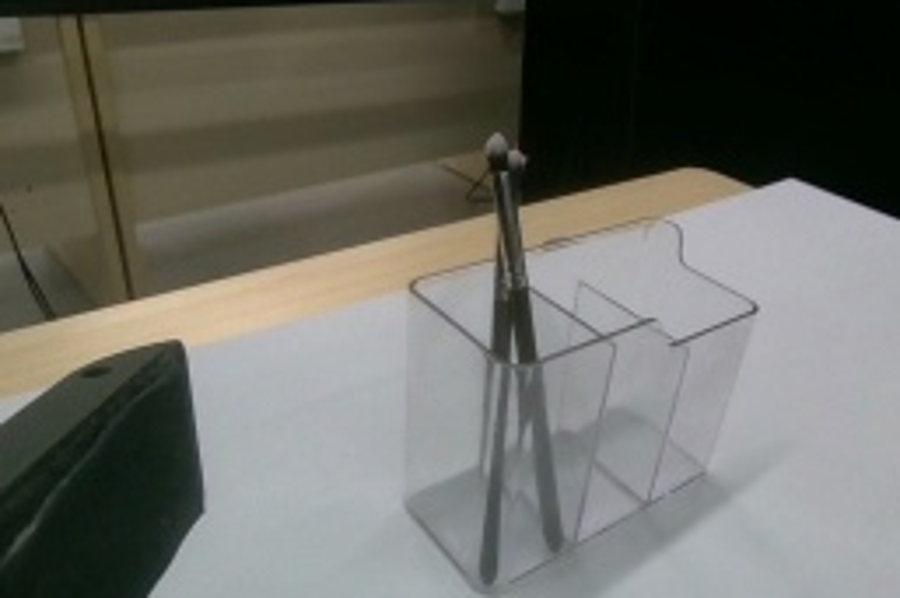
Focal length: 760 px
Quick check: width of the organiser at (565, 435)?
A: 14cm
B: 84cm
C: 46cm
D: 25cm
A
